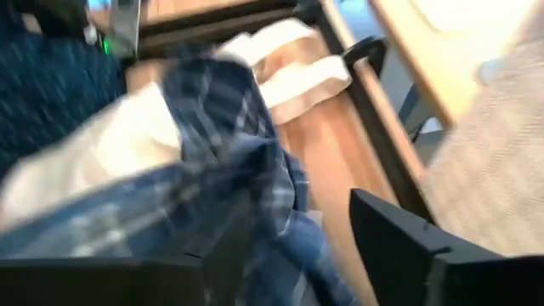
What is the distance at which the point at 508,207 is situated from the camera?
0.176 m

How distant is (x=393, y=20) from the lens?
1.485 ft

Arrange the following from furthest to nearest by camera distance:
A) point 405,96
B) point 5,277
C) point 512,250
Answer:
point 405,96, point 512,250, point 5,277

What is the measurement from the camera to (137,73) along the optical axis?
0.410m

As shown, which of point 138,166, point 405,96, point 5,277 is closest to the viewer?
point 5,277

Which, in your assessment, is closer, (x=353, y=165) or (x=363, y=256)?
(x=363, y=256)

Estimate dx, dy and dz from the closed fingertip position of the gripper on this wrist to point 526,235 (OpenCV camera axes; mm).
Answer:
(144, 31, 59)

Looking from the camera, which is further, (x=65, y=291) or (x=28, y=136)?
(x=28, y=136)

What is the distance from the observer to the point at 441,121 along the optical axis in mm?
361

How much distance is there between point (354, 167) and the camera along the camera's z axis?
1.071 ft

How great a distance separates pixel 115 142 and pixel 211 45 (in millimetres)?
226

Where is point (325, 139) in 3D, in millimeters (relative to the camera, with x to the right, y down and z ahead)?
(65, -18, 349)

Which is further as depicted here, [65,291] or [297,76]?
[297,76]

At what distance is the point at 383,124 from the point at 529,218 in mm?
193

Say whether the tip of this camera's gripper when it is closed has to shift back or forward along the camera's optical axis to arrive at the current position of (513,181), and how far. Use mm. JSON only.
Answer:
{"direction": "forward", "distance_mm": 58}

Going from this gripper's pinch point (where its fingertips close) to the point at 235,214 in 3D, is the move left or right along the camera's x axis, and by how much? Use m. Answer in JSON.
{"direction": "left", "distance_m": 0.022}

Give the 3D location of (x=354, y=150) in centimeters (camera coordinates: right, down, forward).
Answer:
(9.7, -0.5, 33.9)

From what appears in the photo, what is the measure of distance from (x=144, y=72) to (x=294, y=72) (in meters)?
0.231

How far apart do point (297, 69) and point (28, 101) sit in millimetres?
330

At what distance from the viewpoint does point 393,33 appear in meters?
0.442

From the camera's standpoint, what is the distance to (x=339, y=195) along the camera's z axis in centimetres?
31.0

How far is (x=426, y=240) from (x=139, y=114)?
0.310 m

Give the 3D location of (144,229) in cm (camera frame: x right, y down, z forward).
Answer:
(-11.3, 6.5, 23.7)

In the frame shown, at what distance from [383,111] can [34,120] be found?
1.374ft

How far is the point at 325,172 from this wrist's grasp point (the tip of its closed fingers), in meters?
0.223

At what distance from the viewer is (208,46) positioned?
43.6cm

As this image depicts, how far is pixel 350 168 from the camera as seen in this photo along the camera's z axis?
32.6 centimetres
